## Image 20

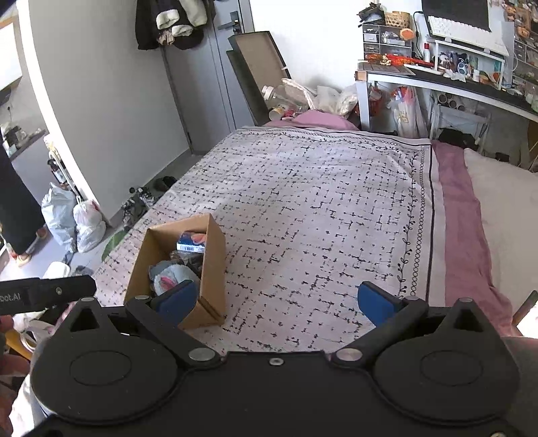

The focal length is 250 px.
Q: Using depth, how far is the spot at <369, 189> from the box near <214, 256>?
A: 39 centimeters.
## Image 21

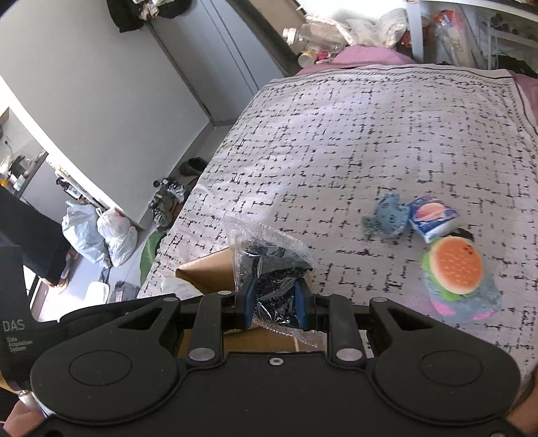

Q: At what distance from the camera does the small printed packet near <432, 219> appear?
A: 25 centimeters.
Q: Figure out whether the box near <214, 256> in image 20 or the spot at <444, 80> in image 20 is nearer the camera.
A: The box near <214, 256> in image 20.
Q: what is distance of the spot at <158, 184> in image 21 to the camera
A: 138 centimeters.
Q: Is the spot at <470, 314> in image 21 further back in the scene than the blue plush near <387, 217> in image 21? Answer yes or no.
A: No.
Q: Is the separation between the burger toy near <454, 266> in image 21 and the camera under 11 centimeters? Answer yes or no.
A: No.
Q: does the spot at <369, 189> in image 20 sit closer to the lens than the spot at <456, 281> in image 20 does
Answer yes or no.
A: No.
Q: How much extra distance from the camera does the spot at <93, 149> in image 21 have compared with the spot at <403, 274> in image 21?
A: 74 centimeters.
